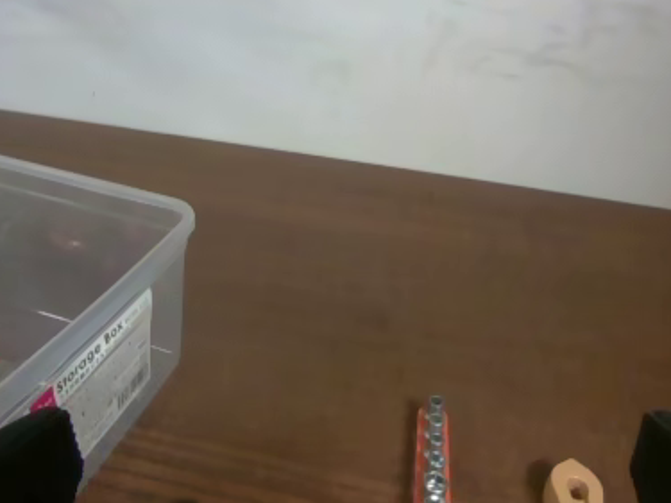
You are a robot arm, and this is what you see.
Q1. If you crop this photo from the bottom edge upward, is the wooden handle at (571, 494) the last of the two to be cut away, compared with the printed label at (102, 378)?
A1. no

Q2. Listing the printed label at (102, 378) and the wooden handle at (571, 494) by position from left to right, someone accidentally reversed the order. Which ended up first, the wooden handle at (571, 494) or the printed label at (102, 378)?
A2. the wooden handle

Q3. If the printed label at (102, 378) were moved to the opposite side of the gripper, would it then be to the right of the gripper from the camera's view?
A3. yes

Q4. Using screen coordinates where y increases downward, is the dy needed to move a cursor from the printed label at (102, 378) to the wooden handle at (571, 494) positive or negative?
A4. positive

Q5. Which image half, right or left, should the arm drop a lid in so it shares a side with the part of the container at (40, 247)?
A5. left

Q6. If the camera were level and pointing due north, would the container at (40, 247) be toward the east or west?
A6. west

